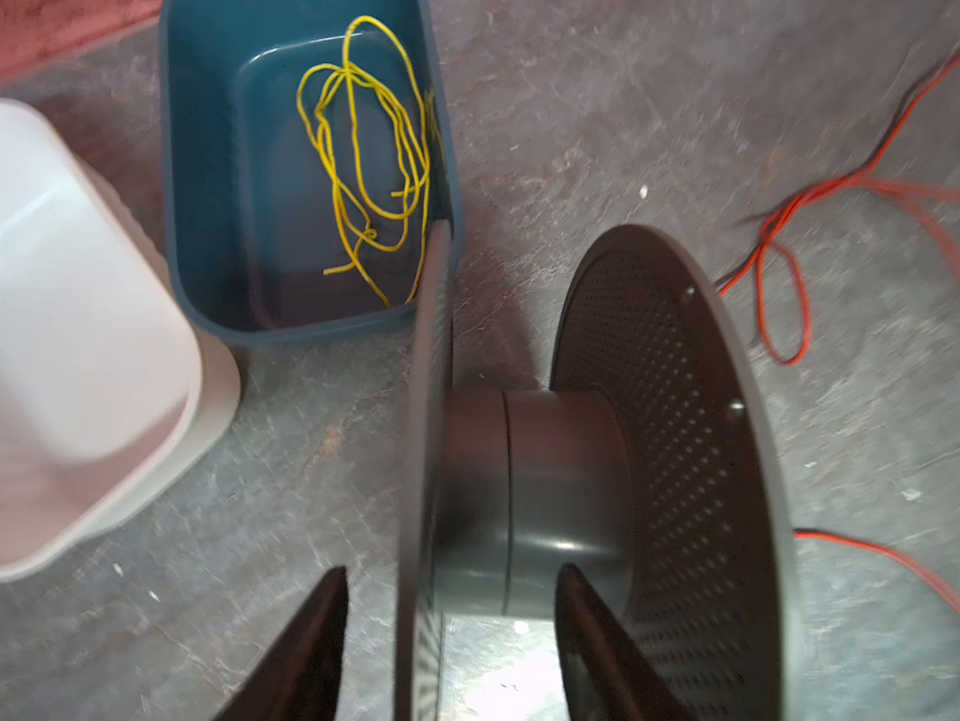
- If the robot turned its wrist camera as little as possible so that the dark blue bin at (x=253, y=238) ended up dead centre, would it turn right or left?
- Left.
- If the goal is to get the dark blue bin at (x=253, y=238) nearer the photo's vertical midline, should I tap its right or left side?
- Left.
